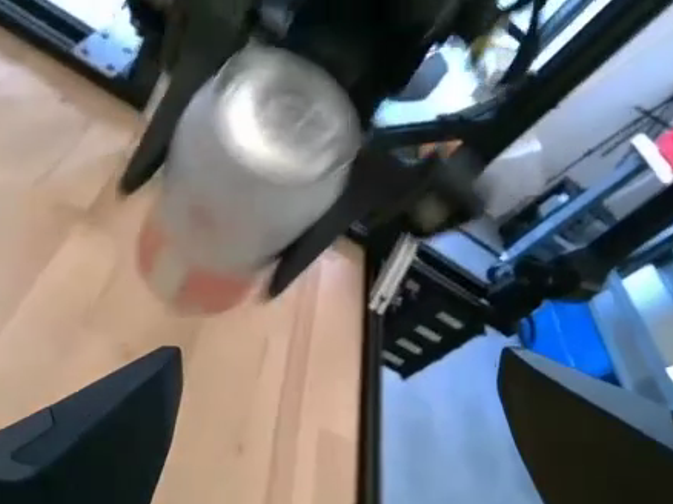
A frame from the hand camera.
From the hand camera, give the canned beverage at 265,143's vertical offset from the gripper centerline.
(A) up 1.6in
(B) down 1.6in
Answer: (A) up 1.6in
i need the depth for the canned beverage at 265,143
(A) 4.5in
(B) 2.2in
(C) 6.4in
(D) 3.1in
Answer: (C) 6.4in
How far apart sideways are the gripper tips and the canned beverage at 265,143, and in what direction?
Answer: left 0.8in
